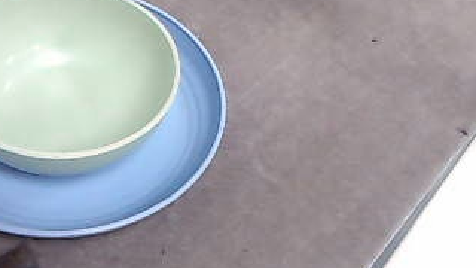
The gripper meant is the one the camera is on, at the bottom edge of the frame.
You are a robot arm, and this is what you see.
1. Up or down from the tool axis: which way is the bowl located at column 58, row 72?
down
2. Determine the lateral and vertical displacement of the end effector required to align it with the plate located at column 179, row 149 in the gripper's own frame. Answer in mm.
left: 65 mm, down: 116 mm
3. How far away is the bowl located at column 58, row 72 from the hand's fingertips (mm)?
374 mm
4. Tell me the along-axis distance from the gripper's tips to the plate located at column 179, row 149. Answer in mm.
298 mm
